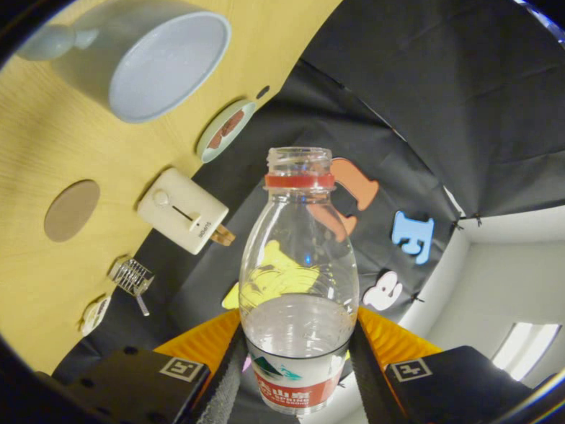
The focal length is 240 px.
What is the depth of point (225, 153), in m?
0.737
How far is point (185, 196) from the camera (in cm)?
38.7
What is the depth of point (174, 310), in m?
0.702
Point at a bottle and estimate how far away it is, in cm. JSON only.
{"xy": [297, 280], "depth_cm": 9.4}
